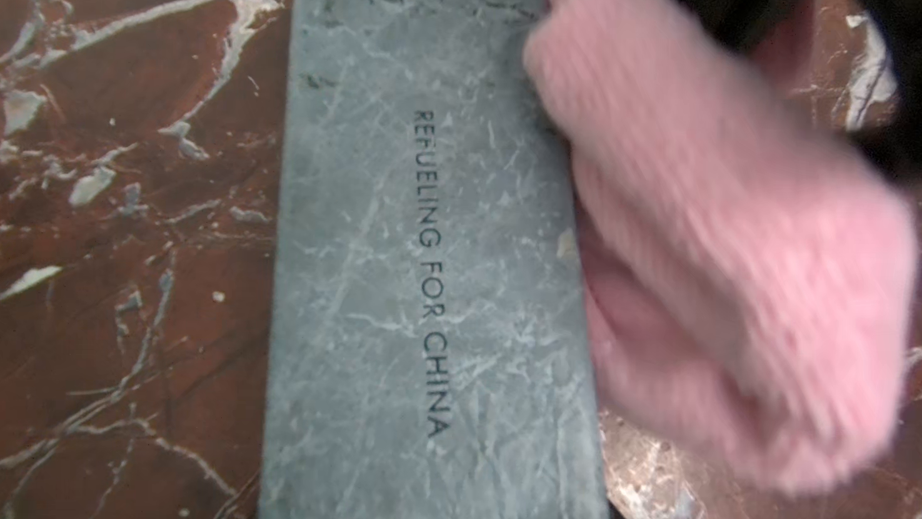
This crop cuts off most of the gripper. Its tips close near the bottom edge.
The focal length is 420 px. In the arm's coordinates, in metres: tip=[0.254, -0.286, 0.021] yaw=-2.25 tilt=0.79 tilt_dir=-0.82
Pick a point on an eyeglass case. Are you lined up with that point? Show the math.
Eyeglass case: at (432, 289)
Going straight down, the gripper lands at: (435, 509)
Offset right in the picture ≈ -0.003 m
Offset up in the picture ≈ 0.042 m
Picture right, in the arm's axes = (cos(yaw), sin(yaw)) = (cos(-2.25), sin(-2.25)) = (-0.628, -0.778)
Picture up, in the arm's axes = (-sin(yaw), cos(yaw)) = (0.778, -0.628)
Move = offset right * picture right + offset up * picture up = -0.003 * (-0.628, -0.778) + 0.042 * (0.778, -0.628) = (0.035, -0.024) m
New position = tip + move = (0.254, -0.286) + (0.035, -0.024) = (0.289, -0.310) m
Distance to move = sqrt(0.035^2 + (-0.024)^2) = 0.042 m
Lined up (within 0.02 m)? 0.042 >= 0.02, so no
